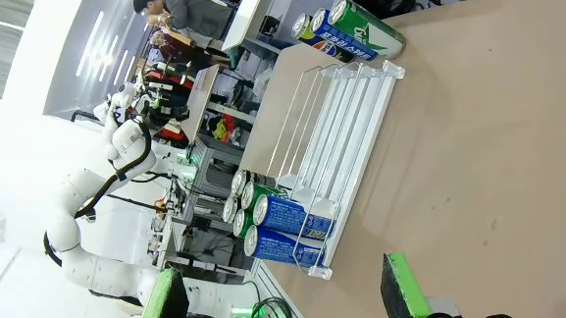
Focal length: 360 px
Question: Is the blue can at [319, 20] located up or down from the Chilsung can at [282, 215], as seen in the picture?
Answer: Up

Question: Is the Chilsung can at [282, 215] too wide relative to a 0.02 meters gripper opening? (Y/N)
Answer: Y

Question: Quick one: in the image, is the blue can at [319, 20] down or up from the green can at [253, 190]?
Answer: Up

